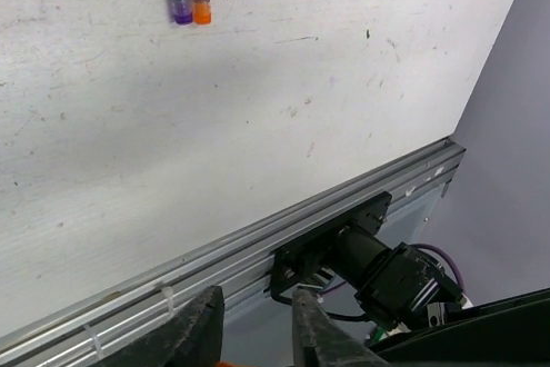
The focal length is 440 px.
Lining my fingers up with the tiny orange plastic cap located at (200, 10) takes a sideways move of 3 centimetres left.
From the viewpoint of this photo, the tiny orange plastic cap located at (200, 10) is 23 centimetres away.
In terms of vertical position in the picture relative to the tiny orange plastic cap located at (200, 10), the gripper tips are further down.
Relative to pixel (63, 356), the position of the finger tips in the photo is higher.
